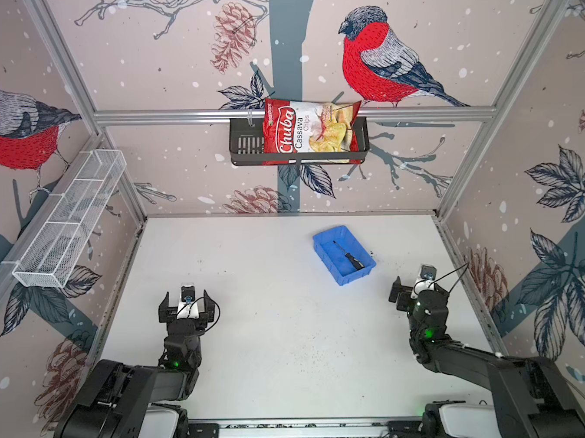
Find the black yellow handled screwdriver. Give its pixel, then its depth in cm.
(357, 265), 105.3 cm
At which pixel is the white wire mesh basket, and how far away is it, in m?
(48, 261), 0.708 m
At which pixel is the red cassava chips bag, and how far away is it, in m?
(289, 126), 0.891 m
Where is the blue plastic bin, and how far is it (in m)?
(332, 245), 1.126 m
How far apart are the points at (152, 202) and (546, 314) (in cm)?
128.4
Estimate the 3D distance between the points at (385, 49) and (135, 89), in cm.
70.5
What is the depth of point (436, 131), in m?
1.010
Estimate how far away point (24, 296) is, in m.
0.713
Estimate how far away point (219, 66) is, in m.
0.876
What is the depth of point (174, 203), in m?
1.234
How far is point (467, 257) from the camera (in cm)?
112.1
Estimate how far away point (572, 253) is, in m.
0.716
